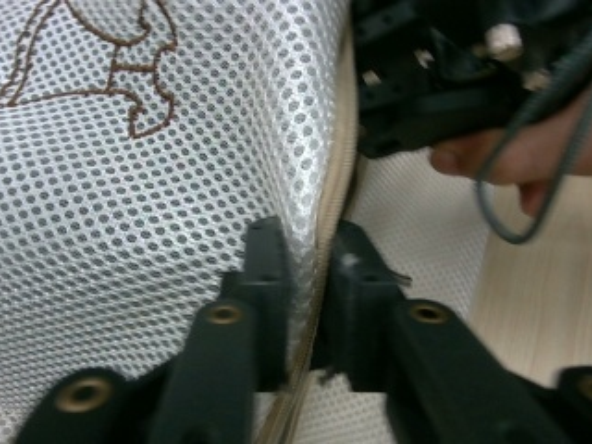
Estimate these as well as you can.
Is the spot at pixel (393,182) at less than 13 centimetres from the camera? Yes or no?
no

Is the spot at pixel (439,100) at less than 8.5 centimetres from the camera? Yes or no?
no

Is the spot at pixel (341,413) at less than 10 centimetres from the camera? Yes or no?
no

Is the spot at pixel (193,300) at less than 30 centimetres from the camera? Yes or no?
yes

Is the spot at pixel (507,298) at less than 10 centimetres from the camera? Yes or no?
no

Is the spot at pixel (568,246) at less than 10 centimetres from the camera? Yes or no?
no

